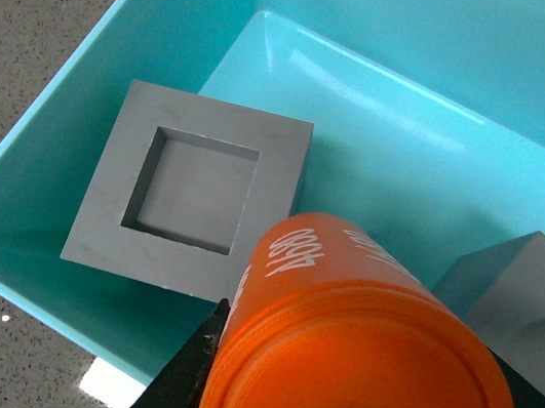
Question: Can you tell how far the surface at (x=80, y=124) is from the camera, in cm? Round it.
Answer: 19

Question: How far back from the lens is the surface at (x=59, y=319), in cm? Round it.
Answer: 15

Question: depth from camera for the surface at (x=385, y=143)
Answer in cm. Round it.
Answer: 27

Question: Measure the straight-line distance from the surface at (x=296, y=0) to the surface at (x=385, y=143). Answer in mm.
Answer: 112

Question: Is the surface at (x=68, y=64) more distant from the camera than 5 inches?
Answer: Yep

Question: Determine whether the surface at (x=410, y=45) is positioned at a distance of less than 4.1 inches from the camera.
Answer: Nope

